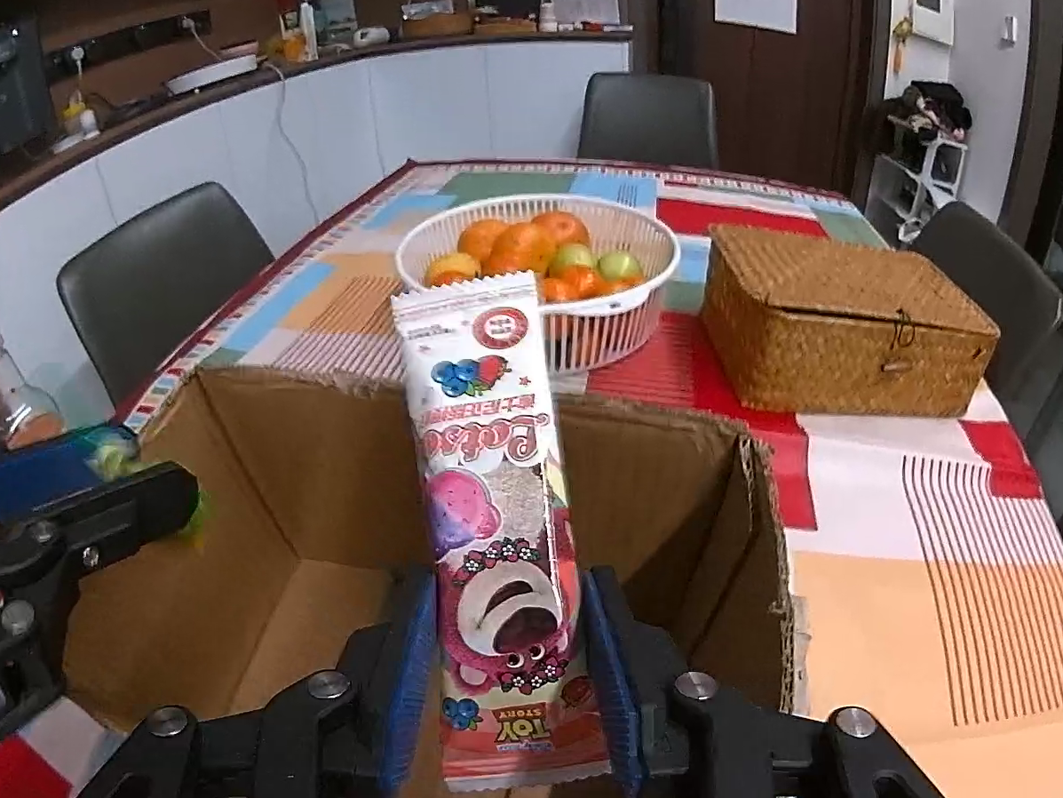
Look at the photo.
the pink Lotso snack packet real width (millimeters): 29
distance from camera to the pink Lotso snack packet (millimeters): 116
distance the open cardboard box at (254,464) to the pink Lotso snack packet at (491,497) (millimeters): 178
